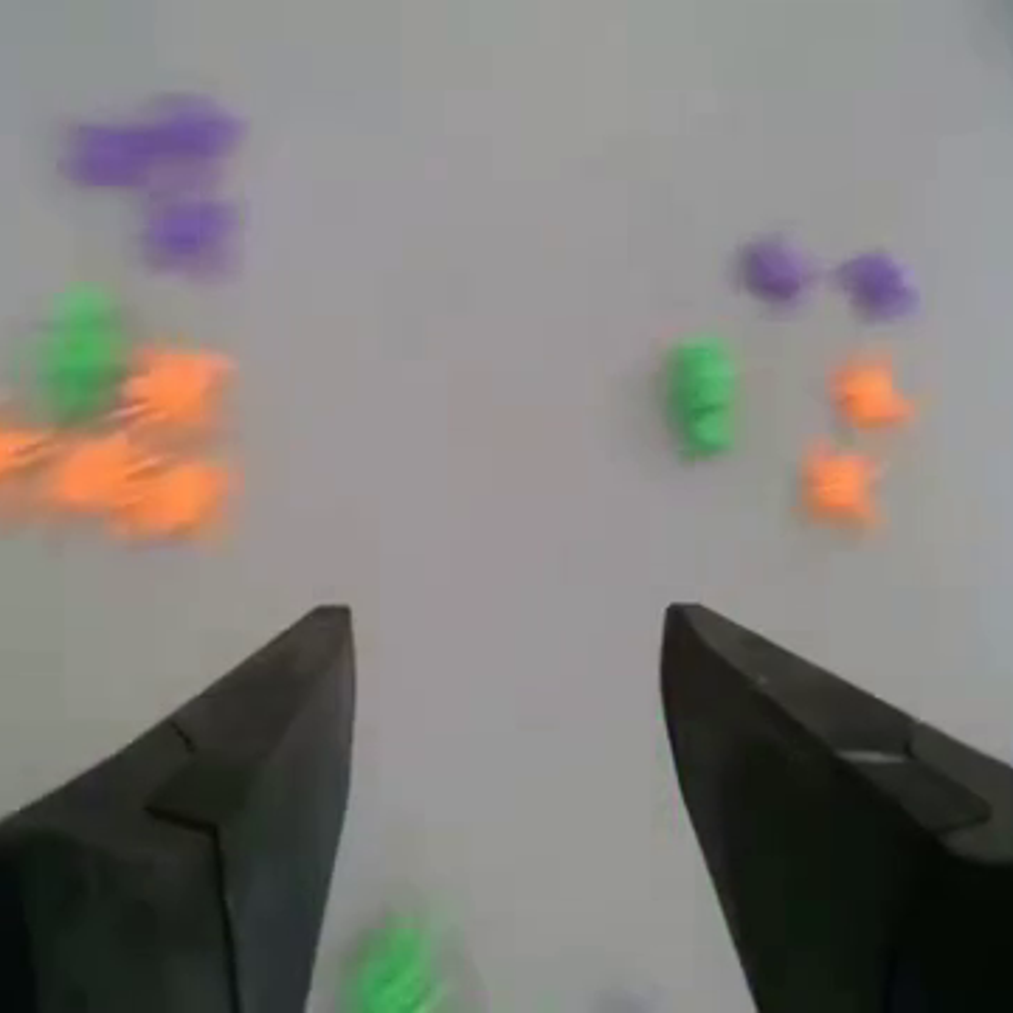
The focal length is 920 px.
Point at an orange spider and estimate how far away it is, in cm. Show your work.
Location: (178, 381)
Endpoints: (126, 380), (218, 394)
Size in pixels = √((218 - 126)² + (394 - 380)²) = 93 px
True size ≈ 2.4 cm
Distance = focal length × true size / size in pixels = 920 × 2.4 / 93 = 23.7 cm
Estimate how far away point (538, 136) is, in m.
0.309
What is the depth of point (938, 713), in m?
0.268
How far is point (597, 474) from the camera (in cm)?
27.0
